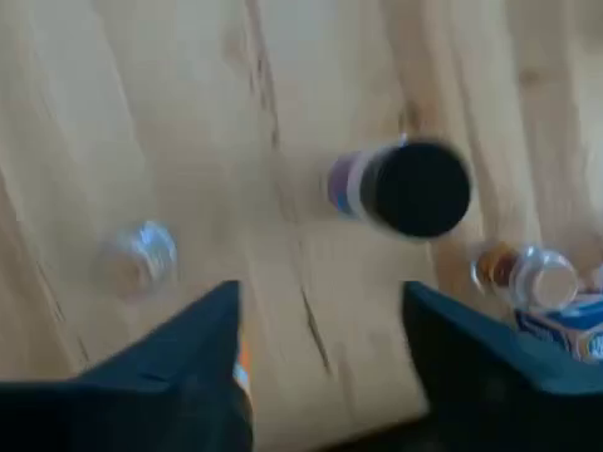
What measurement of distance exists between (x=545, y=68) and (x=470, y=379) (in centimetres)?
30.3

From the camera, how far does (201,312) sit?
0.277ft

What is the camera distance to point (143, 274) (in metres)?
0.218

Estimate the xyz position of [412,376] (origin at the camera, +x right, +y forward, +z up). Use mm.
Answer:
(84, 311, -114)

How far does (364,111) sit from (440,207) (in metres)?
0.125

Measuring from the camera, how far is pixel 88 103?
0.823 ft

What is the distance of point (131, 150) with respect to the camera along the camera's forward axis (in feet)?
0.848

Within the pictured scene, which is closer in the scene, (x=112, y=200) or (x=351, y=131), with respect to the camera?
(x=112, y=200)

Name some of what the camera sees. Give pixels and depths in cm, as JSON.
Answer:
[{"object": "black-topped purple-label jar", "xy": [401, 188], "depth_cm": 17.6}]

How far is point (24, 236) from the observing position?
25.4 cm

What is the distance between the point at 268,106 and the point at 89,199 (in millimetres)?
131

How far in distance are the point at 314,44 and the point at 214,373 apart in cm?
24.4

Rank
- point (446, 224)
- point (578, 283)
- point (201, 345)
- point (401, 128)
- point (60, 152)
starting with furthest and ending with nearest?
point (578, 283), point (401, 128), point (60, 152), point (446, 224), point (201, 345)

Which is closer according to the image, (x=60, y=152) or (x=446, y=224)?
(x=446, y=224)

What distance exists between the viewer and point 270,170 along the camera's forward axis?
27.5 cm

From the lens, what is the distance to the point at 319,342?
0.296 m

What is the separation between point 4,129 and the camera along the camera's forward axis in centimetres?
24.4

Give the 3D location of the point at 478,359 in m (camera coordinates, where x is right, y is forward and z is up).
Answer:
(0.031, 0.072, -0.023)
